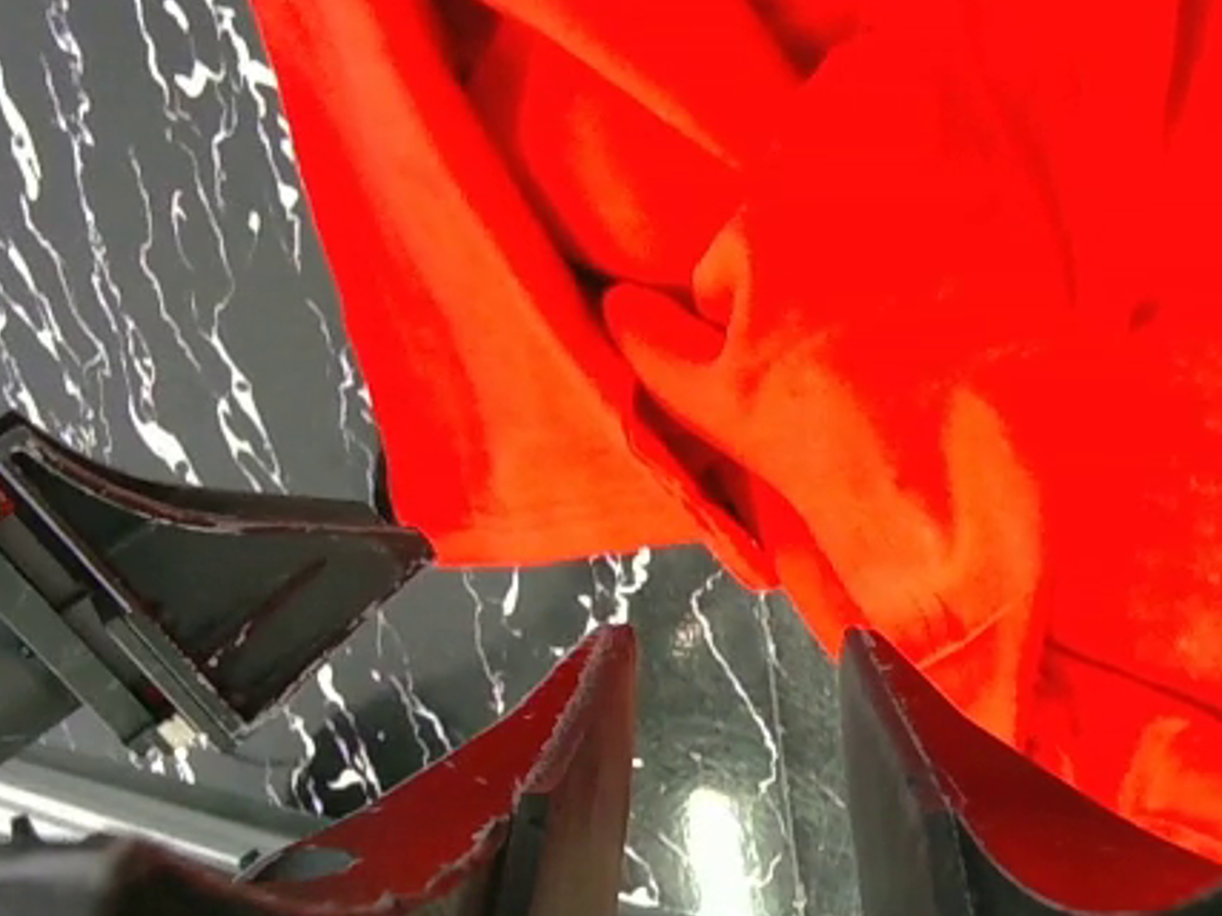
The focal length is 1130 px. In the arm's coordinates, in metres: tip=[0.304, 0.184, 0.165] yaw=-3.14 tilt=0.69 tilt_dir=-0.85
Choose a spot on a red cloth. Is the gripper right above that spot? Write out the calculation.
Red cloth: at (854, 198)
Spot straight below the gripper: (1001, 424)
Offset right in the picture: about -0.036 m
Offset up in the picture: about 0.047 m
Picture right, in the arm's axes = (cos(yaw), sin(yaw)) = (cos(-3.14), sin(-3.14)) = (-1.000, -0.002)
Picture up, in the arm's axes = (-sin(yaw), cos(yaw)) = (0.002, -1.000)
Move = offset right * picture right + offset up * picture up = -0.036 * (-1.000, -0.002) + 0.047 * (0.002, -1.000) = (0.036, -0.047) m
New position = tip + move = (0.304, 0.184) + (0.036, -0.047) = (0.340, 0.137) m
Length of the move = sqrt(0.036^2 + (-0.047)^2) = 0.059 m
Lined up (within 0.02 m)? 0.059 >= 0.02, so no
